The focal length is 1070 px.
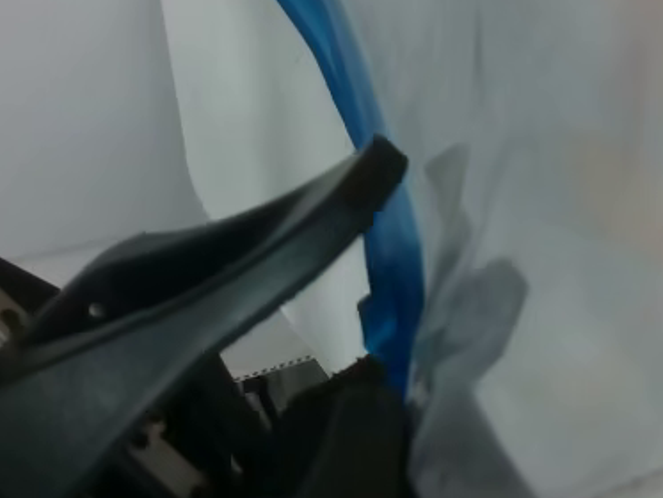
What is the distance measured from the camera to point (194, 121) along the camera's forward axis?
69.1 centimetres

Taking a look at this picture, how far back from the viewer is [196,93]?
663 millimetres

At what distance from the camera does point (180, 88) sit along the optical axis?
0.704m

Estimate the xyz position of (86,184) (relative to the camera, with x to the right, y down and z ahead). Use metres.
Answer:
(-0.172, -0.046, 0.760)

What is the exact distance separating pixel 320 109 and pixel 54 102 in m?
0.326

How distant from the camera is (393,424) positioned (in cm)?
10.5

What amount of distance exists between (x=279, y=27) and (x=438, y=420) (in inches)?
15.24

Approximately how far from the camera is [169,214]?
79.4cm

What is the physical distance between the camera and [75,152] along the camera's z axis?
2.443ft

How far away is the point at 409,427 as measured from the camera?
4.12 inches

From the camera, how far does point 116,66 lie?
718mm

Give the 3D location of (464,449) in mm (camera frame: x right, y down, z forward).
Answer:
(12, 19, 100)

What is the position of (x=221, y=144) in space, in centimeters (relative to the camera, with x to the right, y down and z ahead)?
(-6.6, -6.2, 63.8)

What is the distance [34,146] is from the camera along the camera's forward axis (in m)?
0.733
